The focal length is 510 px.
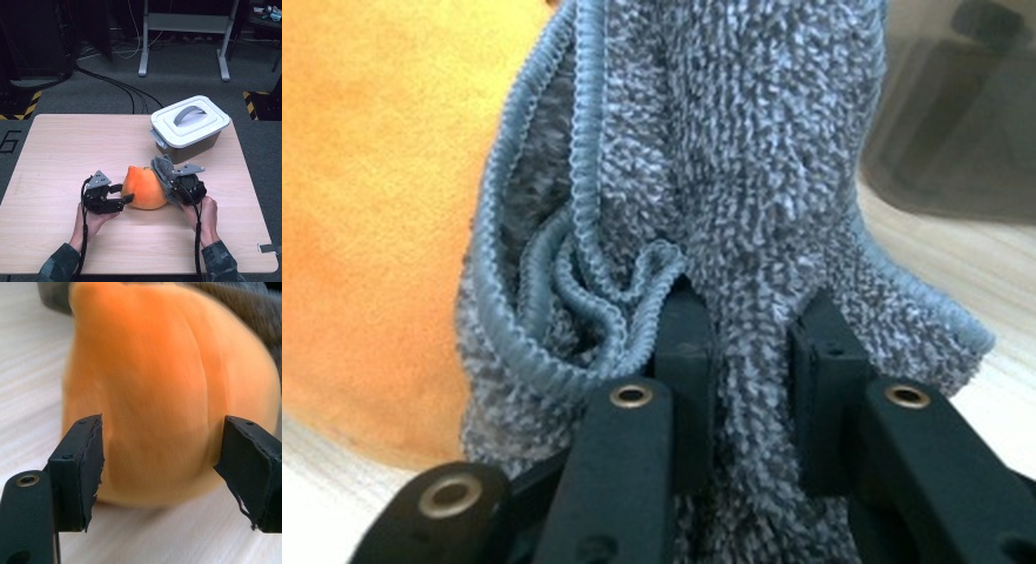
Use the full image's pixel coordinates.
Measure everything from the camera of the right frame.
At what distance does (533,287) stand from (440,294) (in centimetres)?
2.4

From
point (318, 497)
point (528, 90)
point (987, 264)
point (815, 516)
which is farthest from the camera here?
point (987, 264)

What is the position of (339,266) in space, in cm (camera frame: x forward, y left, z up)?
(10.3, 6.2, 0.3)

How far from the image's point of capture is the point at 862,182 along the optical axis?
0.224 meters

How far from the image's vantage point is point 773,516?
0.073m

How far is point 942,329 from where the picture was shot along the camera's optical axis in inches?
3.63

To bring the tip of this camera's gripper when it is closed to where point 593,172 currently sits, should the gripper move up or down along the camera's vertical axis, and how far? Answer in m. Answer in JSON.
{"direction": "up", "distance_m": 0.026}

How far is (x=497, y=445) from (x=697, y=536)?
0.035 metres

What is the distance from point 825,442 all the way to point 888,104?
162mm

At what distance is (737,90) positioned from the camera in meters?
0.086

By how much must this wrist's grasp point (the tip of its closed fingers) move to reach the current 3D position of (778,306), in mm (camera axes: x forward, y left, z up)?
(-29, -3, 2)

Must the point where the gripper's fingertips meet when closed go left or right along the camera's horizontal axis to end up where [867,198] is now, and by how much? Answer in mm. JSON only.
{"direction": "right", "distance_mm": 76}

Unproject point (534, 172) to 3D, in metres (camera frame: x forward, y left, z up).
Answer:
(0.097, 0.023, 0.020)

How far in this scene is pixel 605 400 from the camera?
0.223 feet

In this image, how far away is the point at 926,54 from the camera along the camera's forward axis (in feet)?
0.530

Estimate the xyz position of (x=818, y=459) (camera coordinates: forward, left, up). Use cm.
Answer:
(7.3, -2.3, -2.6)

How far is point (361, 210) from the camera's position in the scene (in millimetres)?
108

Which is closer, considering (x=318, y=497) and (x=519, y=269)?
(x=519, y=269)

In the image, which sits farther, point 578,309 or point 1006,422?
point 1006,422

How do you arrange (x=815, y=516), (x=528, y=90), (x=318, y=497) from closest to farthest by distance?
(x=815, y=516) → (x=528, y=90) → (x=318, y=497)

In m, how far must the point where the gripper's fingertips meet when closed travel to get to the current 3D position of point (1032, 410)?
0.142

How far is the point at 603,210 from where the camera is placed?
0.310 feet

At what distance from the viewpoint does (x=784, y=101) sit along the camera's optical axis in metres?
0.084

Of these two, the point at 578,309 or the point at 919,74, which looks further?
the point at 919,74

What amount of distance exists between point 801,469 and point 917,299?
0.042 m

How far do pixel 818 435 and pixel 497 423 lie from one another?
0.162ft

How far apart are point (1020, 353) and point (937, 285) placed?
0.128 ft
